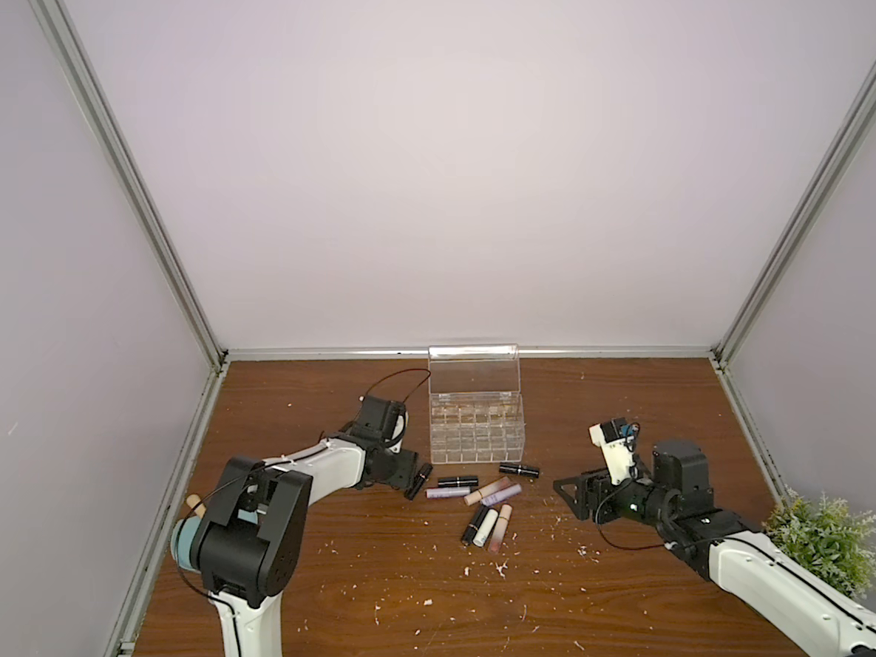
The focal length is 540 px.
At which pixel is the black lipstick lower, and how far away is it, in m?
(480, 511), 0.971 m
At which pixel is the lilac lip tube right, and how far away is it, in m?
(510, 491), 0.994 m
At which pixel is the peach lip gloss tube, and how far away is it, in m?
(473, 497), 0.985 m
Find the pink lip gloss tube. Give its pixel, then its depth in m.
(502, 525), 0.945 m
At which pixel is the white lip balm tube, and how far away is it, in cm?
(488, 520), 95.4 cm
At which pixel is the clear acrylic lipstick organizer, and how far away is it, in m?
(475, 404), 1.093 m
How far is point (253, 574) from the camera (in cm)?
52.4
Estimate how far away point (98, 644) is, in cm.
89.2
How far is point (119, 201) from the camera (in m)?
0.93
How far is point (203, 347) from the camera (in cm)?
122.7
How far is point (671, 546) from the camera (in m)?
0.64
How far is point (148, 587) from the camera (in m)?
0.92
